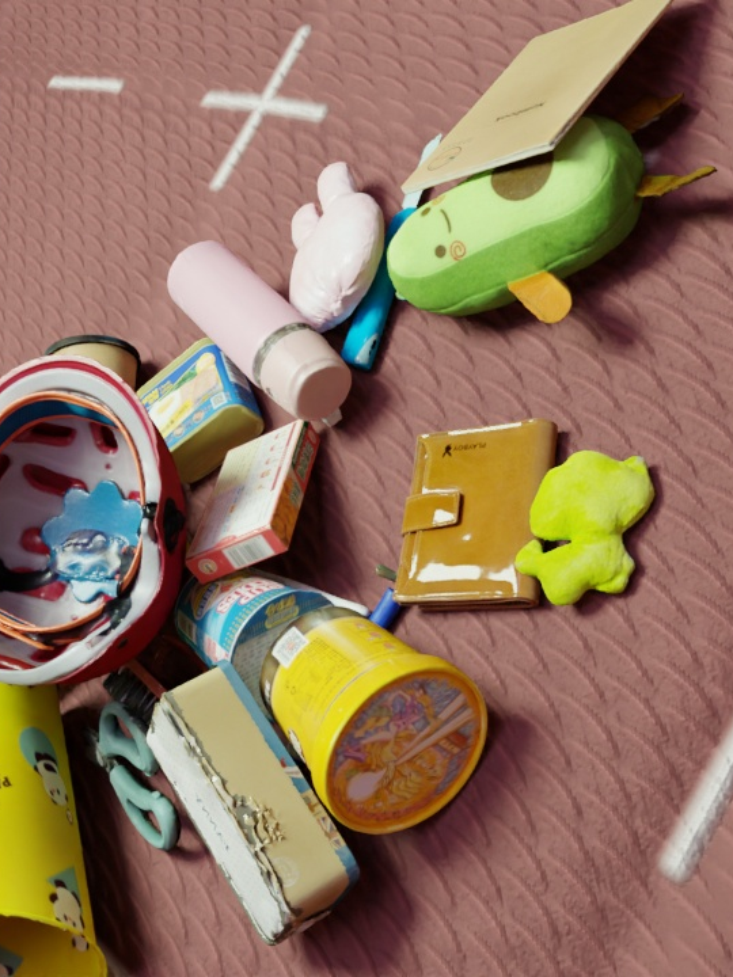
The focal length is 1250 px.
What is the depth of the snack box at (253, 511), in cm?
95.0
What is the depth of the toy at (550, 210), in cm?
89.0
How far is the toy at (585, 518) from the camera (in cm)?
79.2
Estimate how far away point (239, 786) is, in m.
0.78
